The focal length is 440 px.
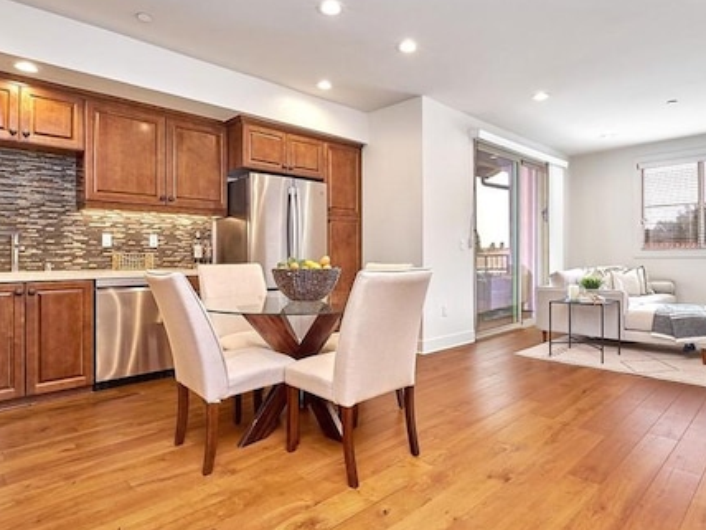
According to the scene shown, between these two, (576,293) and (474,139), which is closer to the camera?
(576,293)

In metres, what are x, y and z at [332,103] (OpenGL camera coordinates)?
(-0.20, 1.67, -4.54)

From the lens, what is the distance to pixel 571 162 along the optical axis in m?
6.90

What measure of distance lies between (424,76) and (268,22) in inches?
58.2

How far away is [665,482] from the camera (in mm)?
1809

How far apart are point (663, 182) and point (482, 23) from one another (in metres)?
4.70

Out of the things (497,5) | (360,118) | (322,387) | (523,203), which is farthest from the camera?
(523,203)

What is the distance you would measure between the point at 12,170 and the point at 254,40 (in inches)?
80.9

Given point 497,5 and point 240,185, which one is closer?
point 497,5

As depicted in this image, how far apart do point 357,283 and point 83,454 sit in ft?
5.49

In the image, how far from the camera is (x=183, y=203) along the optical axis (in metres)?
3.92

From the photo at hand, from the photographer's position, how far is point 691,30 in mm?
2920

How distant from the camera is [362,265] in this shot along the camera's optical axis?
4.98 metres

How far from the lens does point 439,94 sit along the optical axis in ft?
14.1

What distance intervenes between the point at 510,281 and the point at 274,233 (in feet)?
10.9

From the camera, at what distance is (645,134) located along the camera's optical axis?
560 cm

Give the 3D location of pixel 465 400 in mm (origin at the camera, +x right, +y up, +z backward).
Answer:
(780, -921, -2944)

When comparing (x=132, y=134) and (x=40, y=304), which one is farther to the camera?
(x=132, y=134)

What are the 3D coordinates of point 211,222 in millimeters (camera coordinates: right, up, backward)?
(-1370, 425, -4418)

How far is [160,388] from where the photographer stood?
11.1 feet

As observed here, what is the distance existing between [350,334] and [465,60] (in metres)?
2.70

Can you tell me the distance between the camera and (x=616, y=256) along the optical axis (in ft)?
21.1

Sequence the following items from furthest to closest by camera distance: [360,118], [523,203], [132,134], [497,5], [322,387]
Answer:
1. [523,203]
2. [360,118]
3. [132,134]
4. [497,5]
5. [322,387]
